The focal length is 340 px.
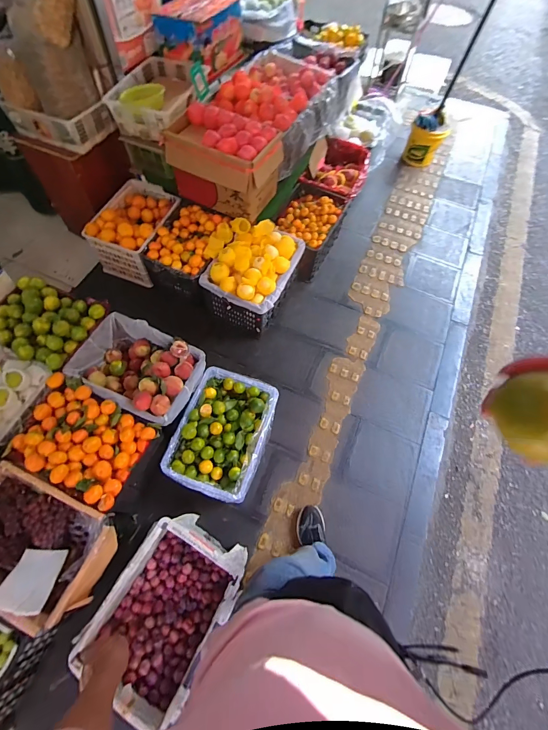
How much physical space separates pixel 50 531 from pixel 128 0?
7.331 feet

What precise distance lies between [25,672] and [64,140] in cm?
207.2

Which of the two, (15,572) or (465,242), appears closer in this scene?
(15,572)

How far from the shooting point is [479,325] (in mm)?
2104

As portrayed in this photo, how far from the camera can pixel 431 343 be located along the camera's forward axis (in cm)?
190.0

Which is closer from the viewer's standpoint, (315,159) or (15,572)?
(15,572)

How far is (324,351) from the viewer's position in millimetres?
1780

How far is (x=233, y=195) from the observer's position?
156.0cm

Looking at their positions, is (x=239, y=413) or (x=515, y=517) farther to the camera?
(x=515, y=517)

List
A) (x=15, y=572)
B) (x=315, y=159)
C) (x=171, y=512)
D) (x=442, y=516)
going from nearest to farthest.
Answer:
1. (x=15, y=572)
2. (x=171, y=512)
3. (x=442, y=516)
4. (x=315, y=159)

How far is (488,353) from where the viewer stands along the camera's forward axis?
6.714ft

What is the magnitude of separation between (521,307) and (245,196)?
1.956 m

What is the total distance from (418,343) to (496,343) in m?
0.577

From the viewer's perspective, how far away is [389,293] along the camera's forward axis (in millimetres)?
1991

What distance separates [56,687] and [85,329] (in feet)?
4.080

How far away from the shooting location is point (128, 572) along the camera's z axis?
3.624ft

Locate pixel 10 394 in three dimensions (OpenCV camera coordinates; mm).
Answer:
(-963, 104, 1223)

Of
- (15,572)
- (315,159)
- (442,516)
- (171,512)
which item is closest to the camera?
(15,572)

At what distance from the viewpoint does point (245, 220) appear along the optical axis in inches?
64.58

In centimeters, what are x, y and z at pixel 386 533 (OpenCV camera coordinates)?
(47.9, 71.8, 150.7)

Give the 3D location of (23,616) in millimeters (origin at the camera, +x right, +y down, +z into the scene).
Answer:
(-726, 723, 1008)

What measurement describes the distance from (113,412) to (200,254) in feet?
2.774

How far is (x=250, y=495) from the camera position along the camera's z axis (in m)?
1.452
